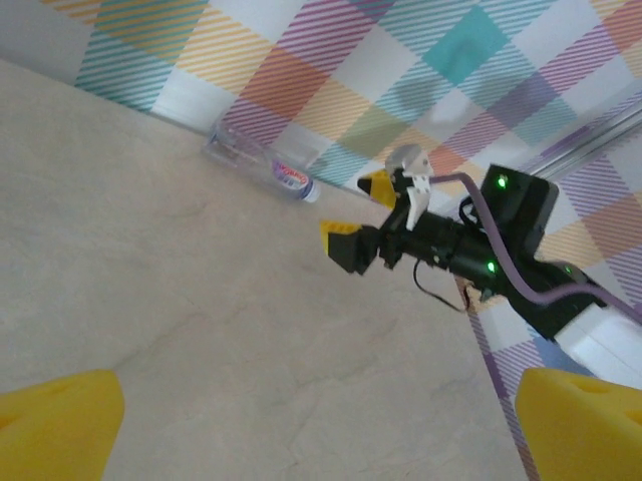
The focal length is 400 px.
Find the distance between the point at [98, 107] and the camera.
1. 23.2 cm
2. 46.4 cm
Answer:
2
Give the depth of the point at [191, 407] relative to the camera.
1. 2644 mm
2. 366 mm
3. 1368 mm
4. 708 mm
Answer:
2
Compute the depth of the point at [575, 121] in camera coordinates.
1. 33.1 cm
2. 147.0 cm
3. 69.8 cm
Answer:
3
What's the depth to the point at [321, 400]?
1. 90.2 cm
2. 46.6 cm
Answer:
2
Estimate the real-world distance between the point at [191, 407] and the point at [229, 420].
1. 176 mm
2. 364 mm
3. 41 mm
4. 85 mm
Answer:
3
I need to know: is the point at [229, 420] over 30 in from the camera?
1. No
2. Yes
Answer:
1
